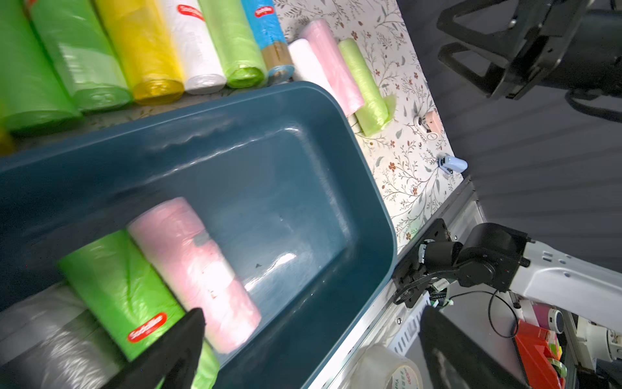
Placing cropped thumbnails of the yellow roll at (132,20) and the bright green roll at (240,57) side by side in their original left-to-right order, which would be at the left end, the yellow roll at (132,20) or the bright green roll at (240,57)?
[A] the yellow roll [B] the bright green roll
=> A
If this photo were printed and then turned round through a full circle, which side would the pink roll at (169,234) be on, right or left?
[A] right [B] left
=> B
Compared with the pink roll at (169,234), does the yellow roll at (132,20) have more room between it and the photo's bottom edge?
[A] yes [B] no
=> A
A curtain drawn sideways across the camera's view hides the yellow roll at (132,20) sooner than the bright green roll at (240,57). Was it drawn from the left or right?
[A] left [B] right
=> A
